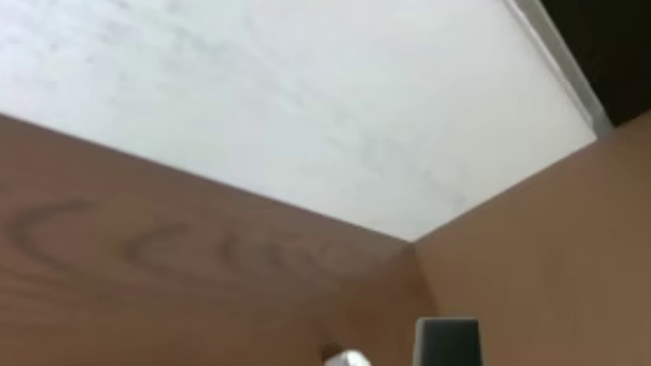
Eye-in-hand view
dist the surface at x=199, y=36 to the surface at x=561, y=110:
0.566 m
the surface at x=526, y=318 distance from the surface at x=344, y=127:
0.522 m
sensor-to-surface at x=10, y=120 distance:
0.640 m
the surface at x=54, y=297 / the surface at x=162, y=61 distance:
0.201 m
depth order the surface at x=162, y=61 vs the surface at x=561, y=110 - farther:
the surface at x=561, y=110
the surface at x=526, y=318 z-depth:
1.169 m
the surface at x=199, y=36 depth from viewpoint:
0.629 m
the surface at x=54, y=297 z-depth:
0.577 m
